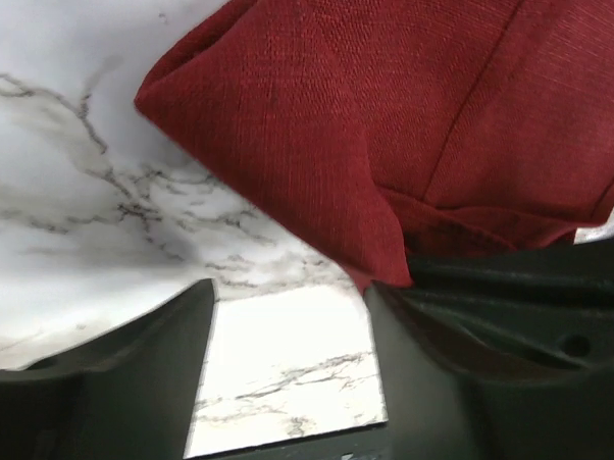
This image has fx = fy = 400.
Work out how far the point at (228,160) is from the camera's viewpoint. (Unit: inches) Leave out the unit.
4.2
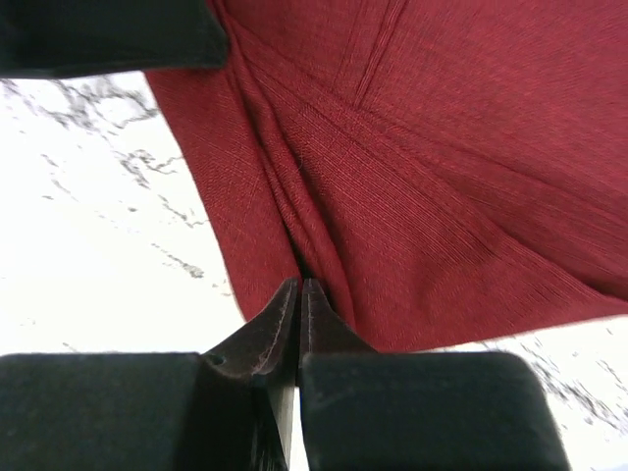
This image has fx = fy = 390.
Work out how far the point at (210,261) is from the camera's viewpoint. (Unit: inches) Leave out the unit.
7.7
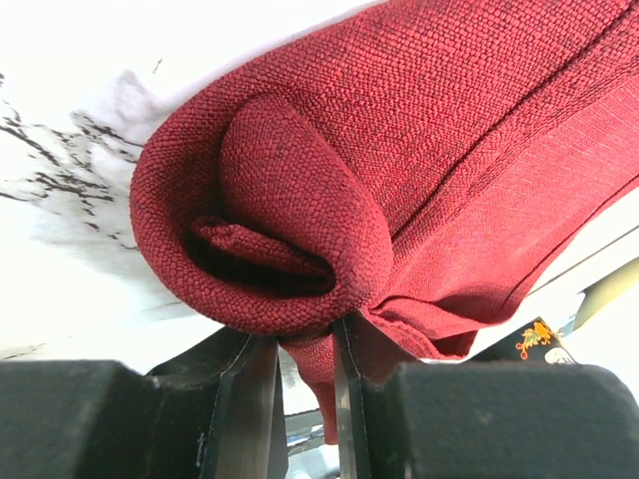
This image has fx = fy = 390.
Work out how far the point at (582,252) is from the camera's viewpoint. (Unit: inches) Leave out the unit.
11.2
